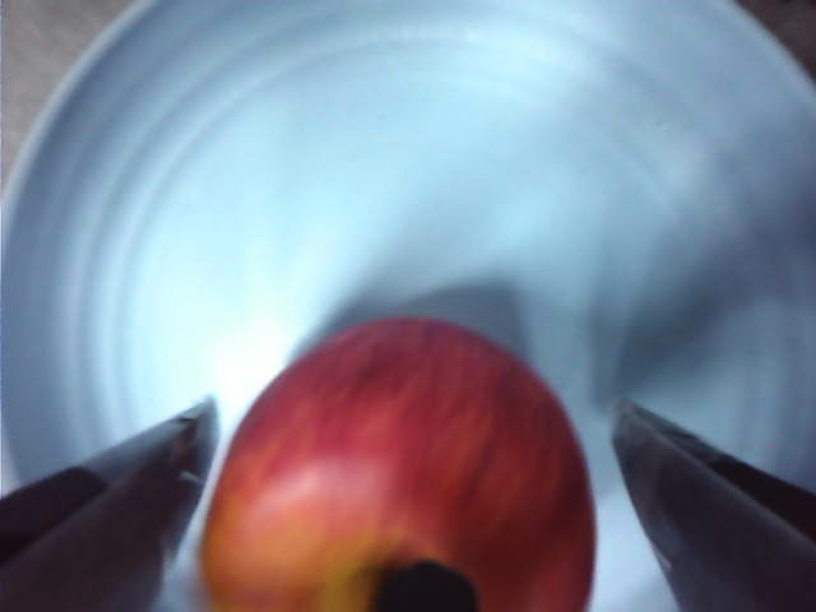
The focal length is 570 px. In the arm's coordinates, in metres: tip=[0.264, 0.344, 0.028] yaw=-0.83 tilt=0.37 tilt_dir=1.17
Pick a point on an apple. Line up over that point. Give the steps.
Apple: pixel (406, 445)
Spot straight below the gripper: (417, 415)
Offset right in the picture: about 0.006 m
Offset up in the picture: about 0.008 m (measured parallel to the ground, though from here the point appears below the landing spot)
Picture right, in the arm's axes = (cos(yaw), sin(yaw)) = (cos(-0.83), sin(-0.83)) = (0.675, -0.738)
Picture up, in the arm's axes = (-sin(yaw), cos(yaw)) = (0.738, 0.675)
Move = offset right * picture right + offset up * picture up = 0.006 * (0.675, -0.738) + 0.008 * (0.738, 0.675) = (0.010, 0.001) m
Target = tip + move = (0.264, 0.344) + (0.010, 0.001) = (0.274, 0.345) m
Distance to move = sqrt(0.010^2 + 0.001^2) = 0.010 m
Lined up before the move (within 0.02 m)? 0.010 < 0.02, so yes
